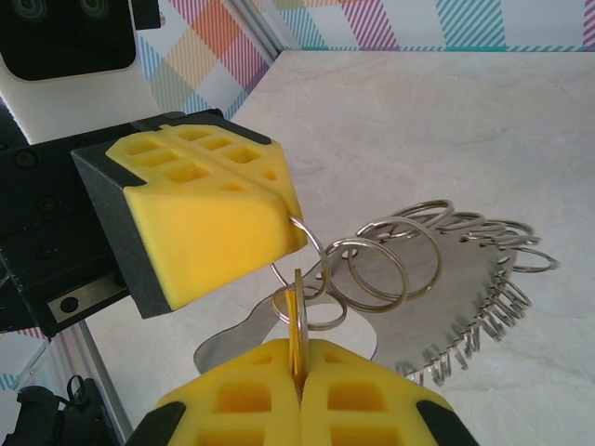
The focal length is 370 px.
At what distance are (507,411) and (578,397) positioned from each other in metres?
0.05

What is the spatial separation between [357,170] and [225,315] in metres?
0.28

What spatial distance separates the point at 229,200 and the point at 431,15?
0.57 metres

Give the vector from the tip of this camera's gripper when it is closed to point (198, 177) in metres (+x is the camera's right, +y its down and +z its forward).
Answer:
(-0.027, -0.048, 0.007)

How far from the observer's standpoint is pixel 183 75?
2.473ft

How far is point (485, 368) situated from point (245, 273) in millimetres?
315

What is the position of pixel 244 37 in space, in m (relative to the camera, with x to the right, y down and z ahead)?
(-0.109, -0.417, 0.811)

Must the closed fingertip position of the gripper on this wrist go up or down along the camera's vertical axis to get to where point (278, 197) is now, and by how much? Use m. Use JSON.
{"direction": "up", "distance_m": 0.041}

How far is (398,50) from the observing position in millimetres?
616

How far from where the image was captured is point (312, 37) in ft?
2.42

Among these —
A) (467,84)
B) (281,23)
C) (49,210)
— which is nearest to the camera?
(49,210)

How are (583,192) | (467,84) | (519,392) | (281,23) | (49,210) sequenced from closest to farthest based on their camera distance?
(49,210) → (519,392) → (583,192) → (467,84) → (281,23)

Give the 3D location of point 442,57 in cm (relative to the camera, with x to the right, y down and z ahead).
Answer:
(22.2, -24.7, 53.6)

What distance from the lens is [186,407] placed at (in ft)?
0.20

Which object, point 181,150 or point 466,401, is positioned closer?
point 181,150

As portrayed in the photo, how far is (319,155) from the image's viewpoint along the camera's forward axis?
575 millimetres

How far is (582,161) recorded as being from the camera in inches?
14.18

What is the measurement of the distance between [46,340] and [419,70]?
2.884 ft

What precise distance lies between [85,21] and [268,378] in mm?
125

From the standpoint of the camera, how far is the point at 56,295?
12.6 cm

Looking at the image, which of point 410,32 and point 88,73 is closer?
point 88,73

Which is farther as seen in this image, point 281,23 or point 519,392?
point 281,23

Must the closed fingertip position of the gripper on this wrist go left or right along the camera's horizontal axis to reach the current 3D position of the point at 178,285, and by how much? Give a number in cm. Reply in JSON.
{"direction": "left", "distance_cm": 3.1}

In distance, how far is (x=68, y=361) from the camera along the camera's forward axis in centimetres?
67.6

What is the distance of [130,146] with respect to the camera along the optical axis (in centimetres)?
11.1

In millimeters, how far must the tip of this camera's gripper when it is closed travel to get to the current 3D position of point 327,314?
339

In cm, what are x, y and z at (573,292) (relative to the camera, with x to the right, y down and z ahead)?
(24.2, 5.9, 31.2)
